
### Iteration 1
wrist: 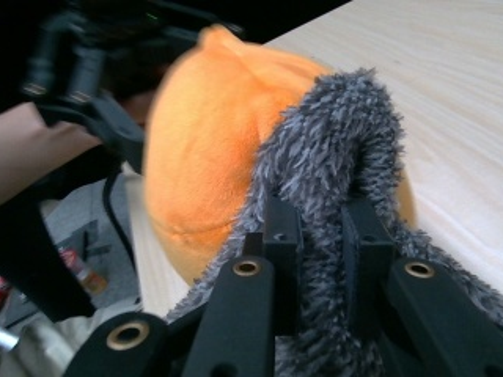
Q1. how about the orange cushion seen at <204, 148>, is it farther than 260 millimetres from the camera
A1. No

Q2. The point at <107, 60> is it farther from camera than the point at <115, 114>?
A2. Yes

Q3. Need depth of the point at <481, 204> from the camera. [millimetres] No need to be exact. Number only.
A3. 223


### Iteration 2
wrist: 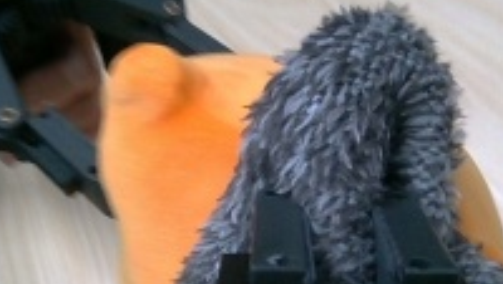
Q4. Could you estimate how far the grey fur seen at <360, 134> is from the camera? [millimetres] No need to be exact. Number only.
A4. 94

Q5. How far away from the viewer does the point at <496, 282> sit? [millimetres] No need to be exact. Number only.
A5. 90

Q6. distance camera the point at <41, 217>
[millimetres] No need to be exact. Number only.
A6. 310

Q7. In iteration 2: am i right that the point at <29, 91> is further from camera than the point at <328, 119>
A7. Yes


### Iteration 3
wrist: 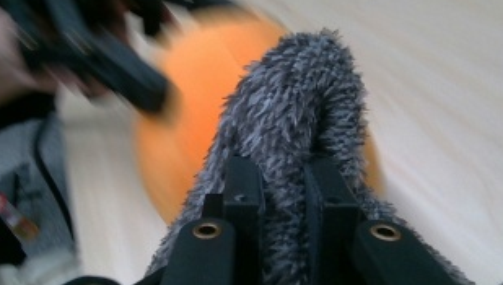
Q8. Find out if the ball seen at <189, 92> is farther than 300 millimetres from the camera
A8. No

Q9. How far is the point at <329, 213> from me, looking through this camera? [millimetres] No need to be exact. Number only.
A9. 71

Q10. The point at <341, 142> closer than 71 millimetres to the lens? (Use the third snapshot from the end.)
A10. No


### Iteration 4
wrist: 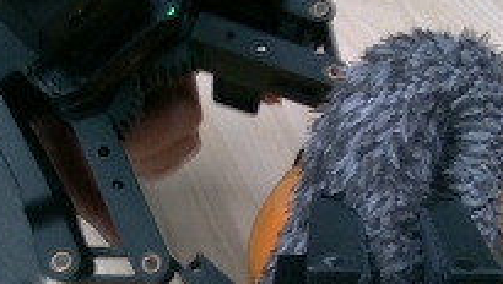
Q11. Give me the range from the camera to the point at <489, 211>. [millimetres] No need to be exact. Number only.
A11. 92

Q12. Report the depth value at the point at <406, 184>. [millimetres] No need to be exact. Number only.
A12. 89

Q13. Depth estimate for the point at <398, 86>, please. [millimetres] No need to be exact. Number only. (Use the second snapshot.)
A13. 105

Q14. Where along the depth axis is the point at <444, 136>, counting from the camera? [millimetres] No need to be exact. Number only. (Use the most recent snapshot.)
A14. 99

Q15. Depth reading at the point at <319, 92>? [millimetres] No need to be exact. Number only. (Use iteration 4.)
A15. 165

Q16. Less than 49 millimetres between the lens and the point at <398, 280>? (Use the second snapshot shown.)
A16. No

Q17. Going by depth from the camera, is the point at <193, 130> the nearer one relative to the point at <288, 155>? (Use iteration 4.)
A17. Yes

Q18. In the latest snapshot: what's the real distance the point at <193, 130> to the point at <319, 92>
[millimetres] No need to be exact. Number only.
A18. 64

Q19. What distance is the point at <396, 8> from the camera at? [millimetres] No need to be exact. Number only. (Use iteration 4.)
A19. 370

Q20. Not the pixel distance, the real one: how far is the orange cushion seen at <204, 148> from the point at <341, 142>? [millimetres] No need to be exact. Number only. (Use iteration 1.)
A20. 64

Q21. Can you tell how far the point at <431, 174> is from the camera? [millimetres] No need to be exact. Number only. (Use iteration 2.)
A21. 101

